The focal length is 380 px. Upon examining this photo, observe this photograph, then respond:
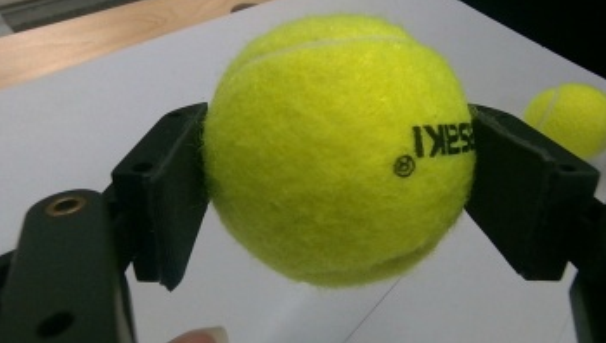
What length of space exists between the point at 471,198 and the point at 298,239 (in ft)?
0.164

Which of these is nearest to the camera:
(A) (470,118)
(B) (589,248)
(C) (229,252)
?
(B) (589,248)

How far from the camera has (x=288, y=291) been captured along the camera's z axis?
221 millimetres

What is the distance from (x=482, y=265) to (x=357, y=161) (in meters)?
0.218

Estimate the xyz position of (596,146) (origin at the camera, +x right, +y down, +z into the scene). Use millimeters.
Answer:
(233, -20, 291)

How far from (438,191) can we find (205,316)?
0.539ft

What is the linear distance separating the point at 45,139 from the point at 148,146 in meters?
0.229

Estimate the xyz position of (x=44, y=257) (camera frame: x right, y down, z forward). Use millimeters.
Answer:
(-42, 14, 61)

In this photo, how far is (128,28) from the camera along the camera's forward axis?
15.46 inches

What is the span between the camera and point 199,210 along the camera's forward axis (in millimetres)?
100

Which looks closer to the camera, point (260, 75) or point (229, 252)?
point (260, 75)

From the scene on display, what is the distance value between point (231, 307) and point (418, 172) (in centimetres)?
16.3

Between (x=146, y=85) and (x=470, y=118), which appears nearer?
(x=470, y=118)

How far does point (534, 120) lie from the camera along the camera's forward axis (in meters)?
0.309

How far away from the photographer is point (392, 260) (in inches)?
3.58

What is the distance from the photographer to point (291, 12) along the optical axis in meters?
0.419

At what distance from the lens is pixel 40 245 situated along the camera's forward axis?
0.064m

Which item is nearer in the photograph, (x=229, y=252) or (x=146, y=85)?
(x=229, y=252)

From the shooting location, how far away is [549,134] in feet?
0.982

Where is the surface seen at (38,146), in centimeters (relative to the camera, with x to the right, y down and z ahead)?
(-18.0, -1.7, 25.8)

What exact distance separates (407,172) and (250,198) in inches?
1.41

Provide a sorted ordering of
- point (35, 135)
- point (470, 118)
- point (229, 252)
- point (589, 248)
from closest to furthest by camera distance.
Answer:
point (589, 248), point (470, 118), point (229, 252), point (35, 135)

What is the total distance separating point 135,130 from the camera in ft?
0.915
